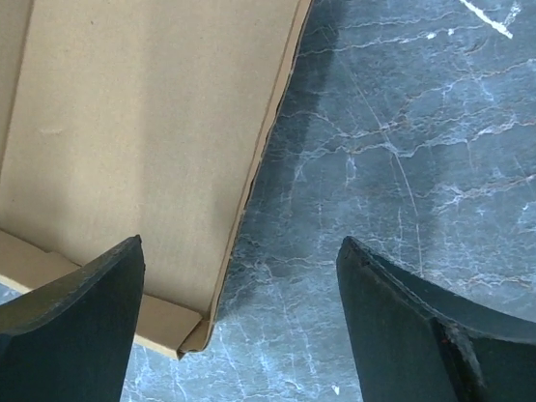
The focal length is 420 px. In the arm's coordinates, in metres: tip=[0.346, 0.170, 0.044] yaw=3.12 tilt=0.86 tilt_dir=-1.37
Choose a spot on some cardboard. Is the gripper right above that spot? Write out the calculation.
Cardboard: at (60, 93)
Going straight down, the gripper lands at: (261, 231)
Gap right in the picture ≈ -0.099 m
Gap up in the picture ≈ 0.065 m
Picture right, in the arm's axes = (cos(yaw), sin(yaw)) = (cos(3.12), sin(3.12)) = (-1.000, 0.022)
Picture up, in the arm's axes = (-sin(yaw), cos(yaw)) = (-0.022, -1.000)
Move = gap right × picture right + gap up × picture up = -0.099 × (-1.000, 0.022) + 0.065 × (-0.022, -1.000) = (0.098, -0.067) m
Goal = tip + move = (0.346, 0.170) + (0.098, -0.067) = (0.444, 0.103) m
Distance to move = √(0.098² + (-0.067)²) = 0.119 m
Lined up (within 0.02 m)? 0.119 ≥ 0.02, so no
